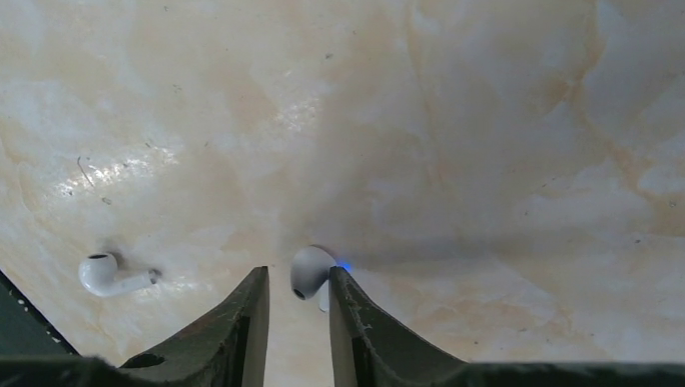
Q1. Depth estimate for pixel x=522, y=151, please. I need it in centimeters. Reply in plain English.
A1. That's 12.2 cm.

Q2. Let me know the depth of pixel x=167, y=21. I need it in centimeters. Reply in plain English.
A2. 11.9 cm or so.

Q3. Estimate depth: pixel x=449, y=207. I need it in centimeters. Reply in plain English.
A3. Depth: 13.5 cm.

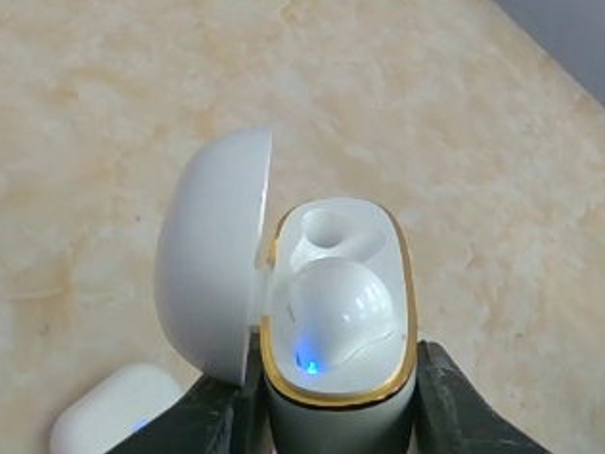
Q4. Depth estimate for pixel x=150, y=244, please. I need it in centimeters. Reply in plain English.
A4. That's 45.4 cm.

Q5. Let me know the depth of pixel x=148, y=414. I need it in centimeters. Reply in plain English.
A5. 37.4 cm or so.

Q6. Estimate depth: pixel x=215, y=6. I need it in centimeters. Reply in plain English.
A6. Depth: 59.2 cm.

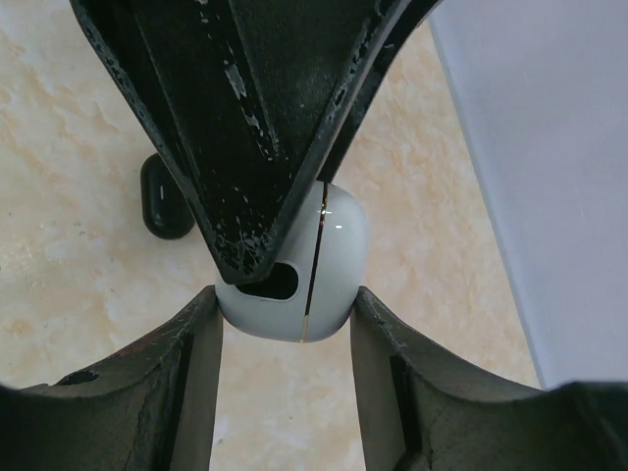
Q7. Depth estimate for pixel x=540, y=129, please. I need it in centimeters. Reply in plain English.
A7. That's 49.2 cm.

Q8. Let me know the depth of pixel x=607, y=370. I need it in centimeters. Reply in plain English.
A8. 52.3 cm or so.

Q9. Estimate depth: pixel x=573, y=187. I need it in centimeters. Reply in plain English.
A9. Depth: 48.4 cm.

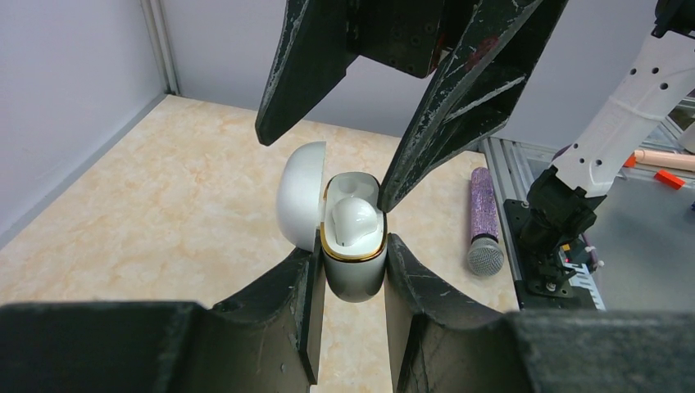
Q10. Depth estimate for pixel x=290, y=264, please. I need it in centimeters. Reply in plain English.
A10. That's 10.5 cm.

Q11. Let me know the depth of pixel x=569, y=69. I need it in centimeters. Reply in plain English.
A11. 69.9 cm or so.

Q12. Estimate depth: pixel x=310, y=157. I need it in centimeters. Reply in plain English.
A12. Depth: 12.0 cm.

